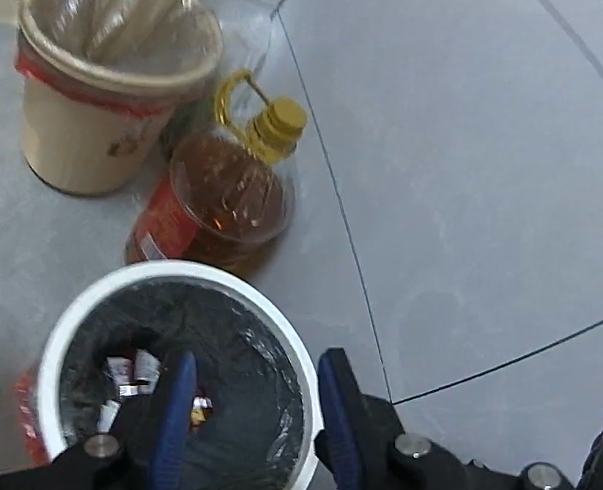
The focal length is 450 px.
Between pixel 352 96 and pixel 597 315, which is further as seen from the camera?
pixel 352 96

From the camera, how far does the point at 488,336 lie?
1.076 feet

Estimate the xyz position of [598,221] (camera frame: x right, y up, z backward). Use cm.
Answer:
(20.5, 1.6, -26.1)

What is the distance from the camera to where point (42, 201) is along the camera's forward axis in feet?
1.966

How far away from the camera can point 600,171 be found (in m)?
0.261

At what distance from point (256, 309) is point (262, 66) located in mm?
425

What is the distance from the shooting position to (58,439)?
0.844 feet

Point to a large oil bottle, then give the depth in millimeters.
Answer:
[234,190], 505 millimeters

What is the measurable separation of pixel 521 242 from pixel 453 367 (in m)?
0.116

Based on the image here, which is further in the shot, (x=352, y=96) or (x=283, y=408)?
(x=352, y=96)

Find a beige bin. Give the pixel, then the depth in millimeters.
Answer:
(88, 131), 505 millimeters

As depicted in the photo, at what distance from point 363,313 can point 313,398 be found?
102 millimetres

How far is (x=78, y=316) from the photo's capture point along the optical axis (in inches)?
12.19

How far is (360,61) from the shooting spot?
482 mm

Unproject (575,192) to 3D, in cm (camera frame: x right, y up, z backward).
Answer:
(19.6, 3.7, -27.7)

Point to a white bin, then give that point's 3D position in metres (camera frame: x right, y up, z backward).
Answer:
(82, 308), at (-0.167, -0.049, -0.314)

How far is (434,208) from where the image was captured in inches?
15.20

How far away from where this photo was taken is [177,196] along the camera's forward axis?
47.8 cm

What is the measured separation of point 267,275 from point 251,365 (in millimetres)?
179

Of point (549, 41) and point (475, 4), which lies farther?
point (475, 4)
